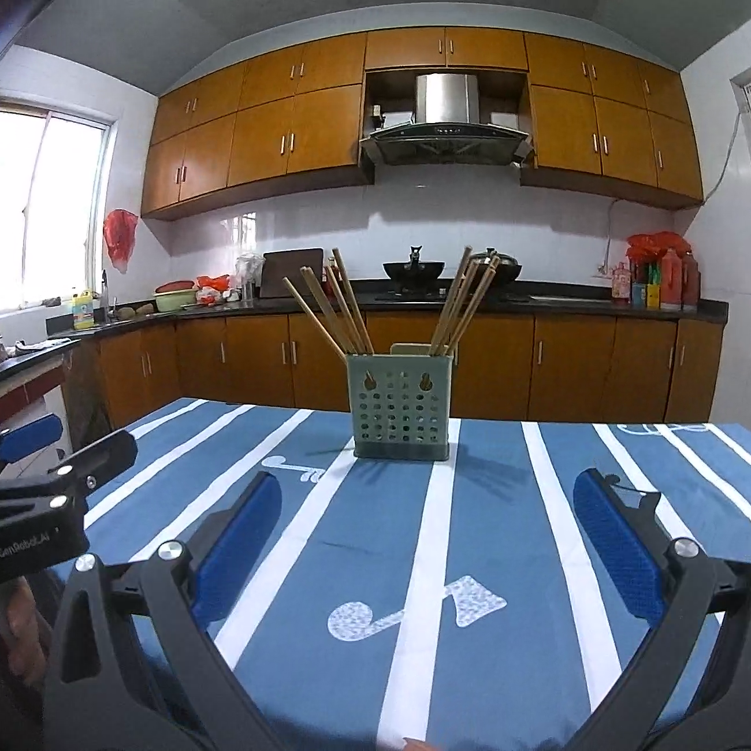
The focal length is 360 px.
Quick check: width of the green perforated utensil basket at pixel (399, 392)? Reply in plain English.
About 12.8 centimeters across.
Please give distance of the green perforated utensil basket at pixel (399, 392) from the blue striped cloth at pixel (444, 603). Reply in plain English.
Just about 26.3 centimeters.
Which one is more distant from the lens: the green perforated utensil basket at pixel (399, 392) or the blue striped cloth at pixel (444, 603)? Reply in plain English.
That's the green perforated utensil basket.
